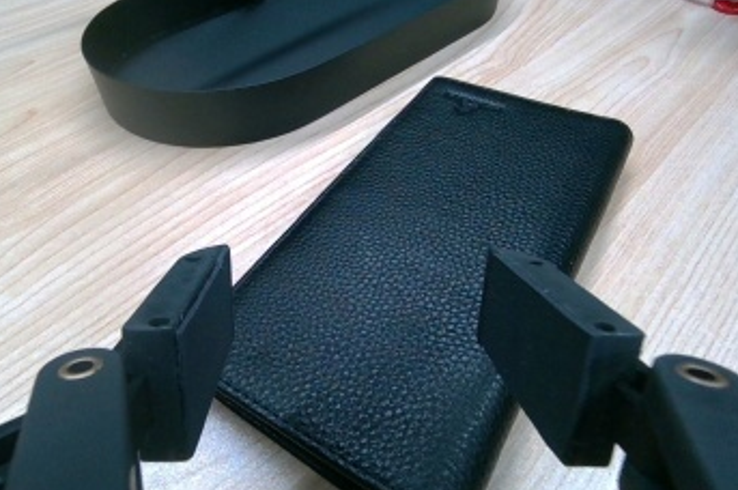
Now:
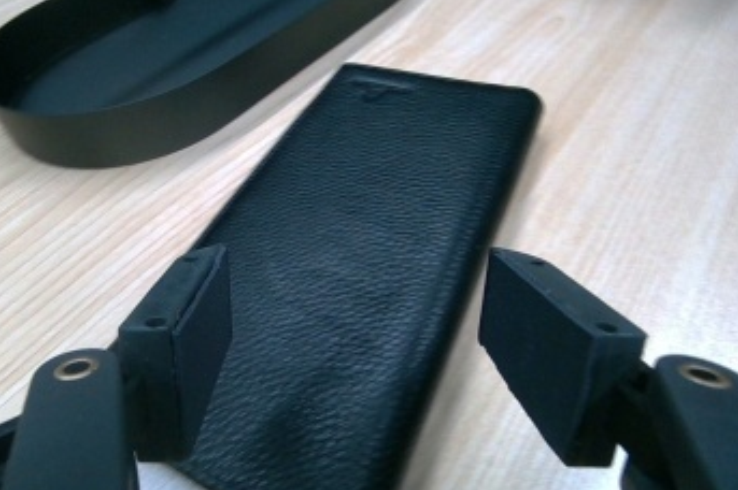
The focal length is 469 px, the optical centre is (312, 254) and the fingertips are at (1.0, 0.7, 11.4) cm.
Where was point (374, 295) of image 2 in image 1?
[470, 293]
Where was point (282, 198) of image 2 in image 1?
[378, 194]
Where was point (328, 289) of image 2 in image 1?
[425, 282]
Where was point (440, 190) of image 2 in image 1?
[531, 205]
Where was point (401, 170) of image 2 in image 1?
[493, 182]
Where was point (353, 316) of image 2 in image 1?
[449, 311]
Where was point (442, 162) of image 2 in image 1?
[534, 179]
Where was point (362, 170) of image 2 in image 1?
[455, 178]
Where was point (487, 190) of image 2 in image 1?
[579, 210]
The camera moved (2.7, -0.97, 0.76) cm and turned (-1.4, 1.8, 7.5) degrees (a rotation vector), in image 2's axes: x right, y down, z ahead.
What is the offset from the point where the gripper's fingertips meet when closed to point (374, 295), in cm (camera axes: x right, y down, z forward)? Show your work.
Same point in image 1: (470, 293)
Lens distortion: small
Without the rotation = (470, 293) rotated by (1.4, -1.8, -7.5) degrees = (457, 261)
Shift in x = 457 − 374 = 83 px
Pixels from centre = 457 − 312 = 145 px
Depth = (focal length × move right − pixels from centre × move ahead) / shift = (469 × 2.7 − 145 × 0.76) / 83 = (1266.3 − 110.2) / 83 = 1156.1 / 83 = 13.9 cm
Right of the camera = (x − centre x) × depth / focal length = (374 − 312) × 13.9 / 469 = 1.8 cm
Down from the camera = (y − centre y) × depth / focal length = (295 − 254) × 13.9 / 469 = 1.2 cm
From the fingertips = (right, down, depth) − fingertips = (1.8, 1.2, 13.9) − (1.0, 0.7, 11.4) = (0.8, 0.5, 2.5) cm
Between the fingers? no
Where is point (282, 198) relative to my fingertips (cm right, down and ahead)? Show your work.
Same point in image 1: (378, 194)
Lens distortion: small
Without the rotation = (378, 194) rotated by (1.4, -1.8, -7.5) degrees = (354, 175)
Shift in x = 354 − 282 = 72 px
Pixels from centre = 354 − 312 = 42 px
Depth = (focal length × move right − pixels from centre × move ahead) / shift = (469 × 2.7 − 42 × 0.76) / 72 = (1266.3 − 31.92) / 72 = 1234.38 / 72 = 17.1 cm
Right of the camera = (x − centre x) × depth / focal length = (282 − 312) × 17.1 / 469 = -1.1 cm
Down from the camera = (y − centre y) × depth / focal length = (198 − 254) × 17.1 / 469 = -2.0 cm
From the fingertips = (right, down, depth) − fingertips = (-1.1, -2.0, 17.1) − (1.0, 0.7, 11.4) = (-2.1, -2.7, 5.7) cm
Between the fingers? no
